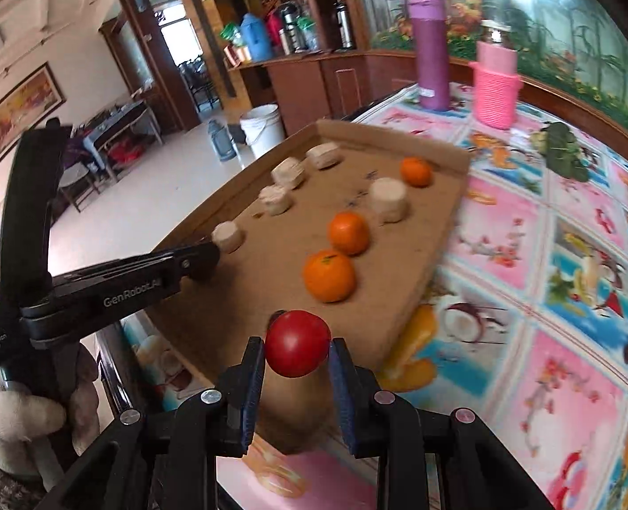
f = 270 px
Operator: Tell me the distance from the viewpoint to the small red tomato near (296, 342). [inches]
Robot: 4.4 in.
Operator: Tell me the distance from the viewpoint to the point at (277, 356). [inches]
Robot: 4.5 in.
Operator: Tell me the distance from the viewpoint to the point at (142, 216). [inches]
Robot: 73.5 in.
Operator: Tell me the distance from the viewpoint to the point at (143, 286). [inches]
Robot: 4.0 in.
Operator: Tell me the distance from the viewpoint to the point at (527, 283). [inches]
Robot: 6.7 in.
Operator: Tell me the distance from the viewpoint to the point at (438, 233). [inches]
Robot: 8.6 in.
